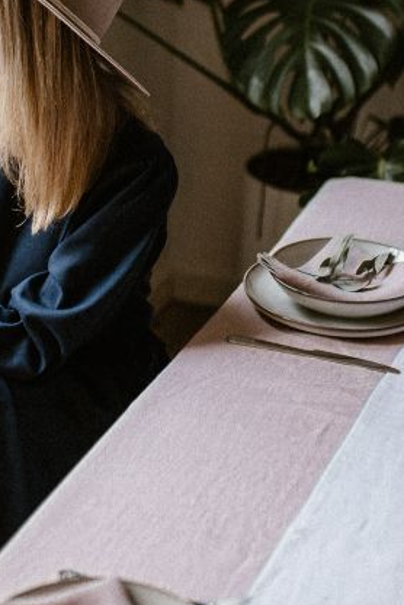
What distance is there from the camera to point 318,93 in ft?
8.12

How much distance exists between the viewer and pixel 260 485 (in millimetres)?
1269

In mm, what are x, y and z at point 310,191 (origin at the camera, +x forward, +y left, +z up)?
(2820, -218, 224)

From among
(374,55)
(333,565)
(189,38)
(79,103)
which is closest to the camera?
(333,565)

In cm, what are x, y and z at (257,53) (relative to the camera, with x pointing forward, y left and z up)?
(259, -11, 47)

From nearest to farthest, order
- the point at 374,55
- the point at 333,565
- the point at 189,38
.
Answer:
the point at 333,565
the point at 374,55
the point at 189,38

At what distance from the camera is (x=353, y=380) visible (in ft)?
4.83

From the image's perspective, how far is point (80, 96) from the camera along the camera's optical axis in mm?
1662

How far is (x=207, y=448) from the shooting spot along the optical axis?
4.33 feet

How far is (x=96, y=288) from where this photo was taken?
1621 mm

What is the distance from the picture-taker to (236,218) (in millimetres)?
3541

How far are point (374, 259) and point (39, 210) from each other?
402mm

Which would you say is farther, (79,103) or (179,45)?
(179,45)

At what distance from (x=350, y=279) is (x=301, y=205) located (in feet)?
4.42

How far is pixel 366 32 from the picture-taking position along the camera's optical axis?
2537 millimetres

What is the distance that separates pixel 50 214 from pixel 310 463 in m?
0.53

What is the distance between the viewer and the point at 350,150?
2.68m

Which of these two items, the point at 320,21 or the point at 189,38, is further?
the point at 189,38

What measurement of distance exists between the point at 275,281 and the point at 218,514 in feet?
1.64

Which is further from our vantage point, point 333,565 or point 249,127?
point 249,127

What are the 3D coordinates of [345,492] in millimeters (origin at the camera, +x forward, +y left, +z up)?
(1262, -126, -166)

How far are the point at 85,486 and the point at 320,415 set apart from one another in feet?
0.91

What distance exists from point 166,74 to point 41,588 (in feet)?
8.29
